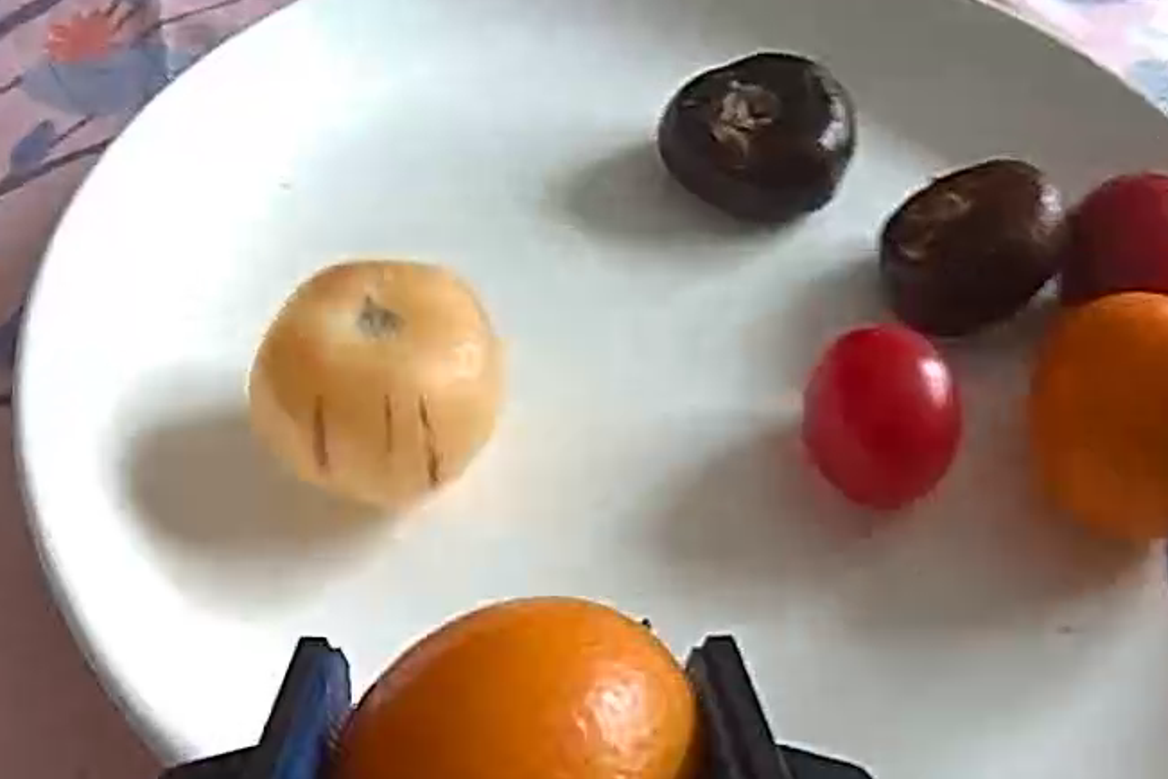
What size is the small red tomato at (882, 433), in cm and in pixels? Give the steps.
True size ≈ 3.1 cm
Edges: (882, 325), (882, 508)
Size in pixels = 508 - 325 = 183 px
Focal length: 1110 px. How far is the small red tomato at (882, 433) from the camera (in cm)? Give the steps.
Depth = focal length · true size / size in pixels = 1110 · 3.1 / 183 = 18.8 cm
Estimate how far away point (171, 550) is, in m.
0.17
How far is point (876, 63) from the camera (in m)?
0.27
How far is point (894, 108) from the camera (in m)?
0.26
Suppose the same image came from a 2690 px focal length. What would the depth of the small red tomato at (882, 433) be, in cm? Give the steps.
Depth = focal length · true size / size in pixels = 2690 · 3.1 / 183 = 45.6 cm
